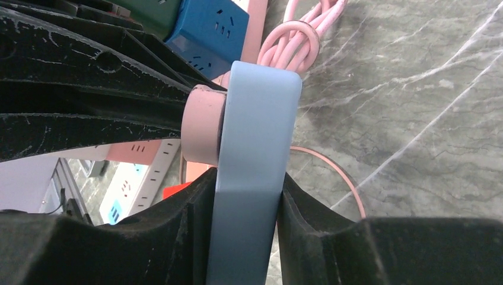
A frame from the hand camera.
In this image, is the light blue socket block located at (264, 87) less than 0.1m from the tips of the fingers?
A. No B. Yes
B. Yes
